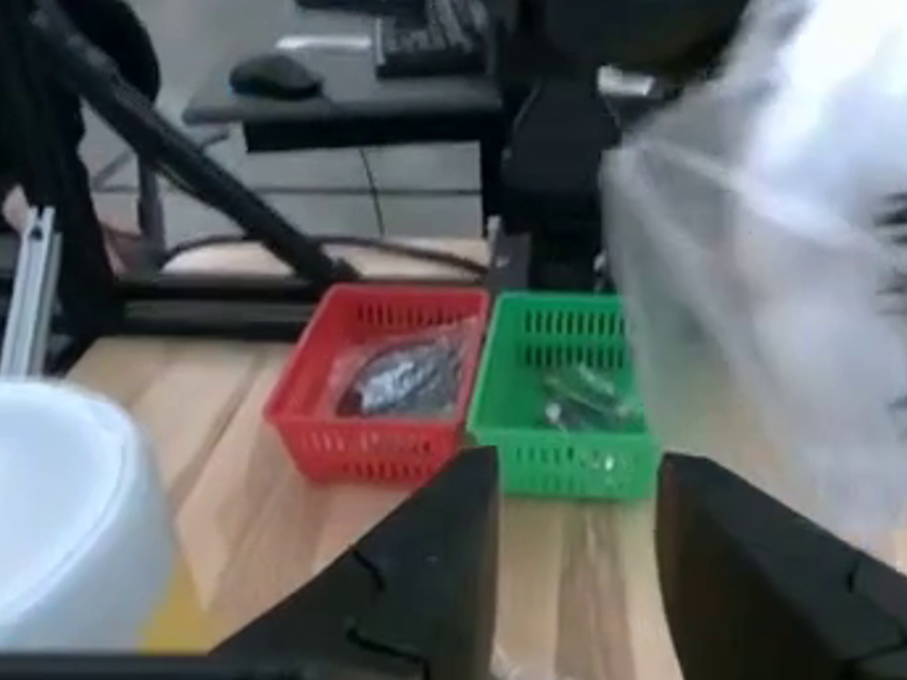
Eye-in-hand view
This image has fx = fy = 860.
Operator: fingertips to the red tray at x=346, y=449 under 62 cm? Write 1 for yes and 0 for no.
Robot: 1
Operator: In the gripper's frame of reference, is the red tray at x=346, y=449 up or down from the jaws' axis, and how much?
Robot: down: 17.8 cm
